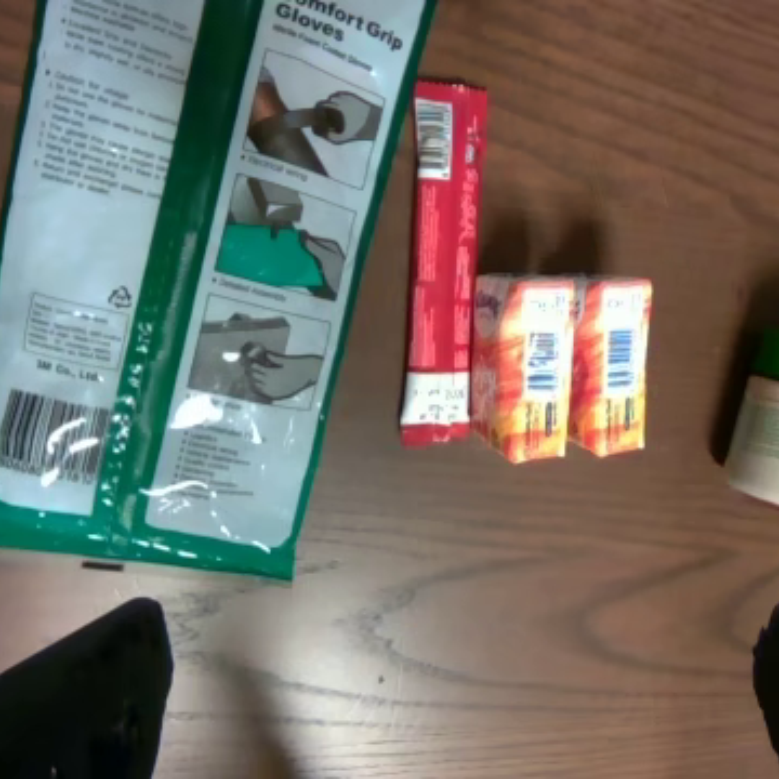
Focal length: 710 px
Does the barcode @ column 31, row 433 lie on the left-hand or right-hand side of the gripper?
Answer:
left
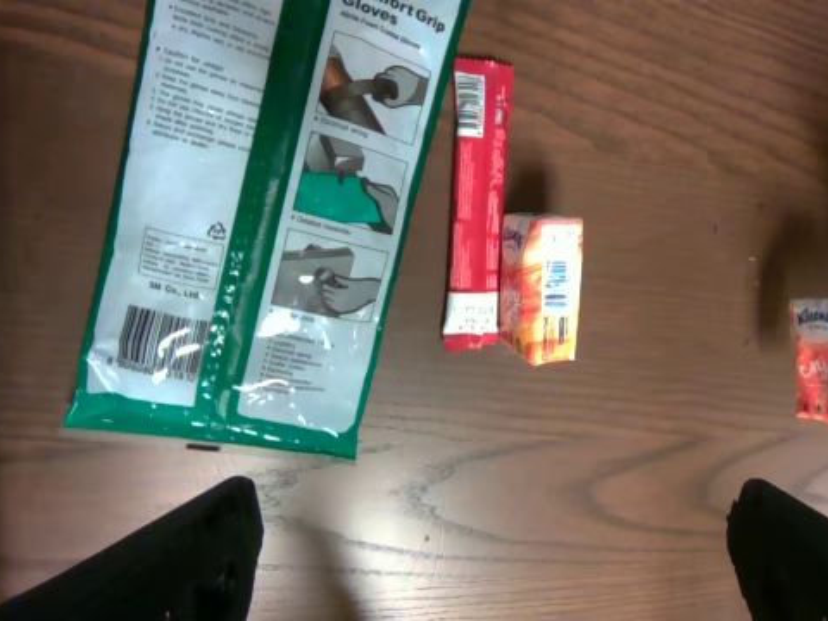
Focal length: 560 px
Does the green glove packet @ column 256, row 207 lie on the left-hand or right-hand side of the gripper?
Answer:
left
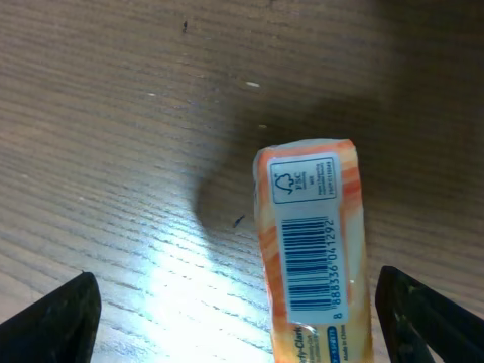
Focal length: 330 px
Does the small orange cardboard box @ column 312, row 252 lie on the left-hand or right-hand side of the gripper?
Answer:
right
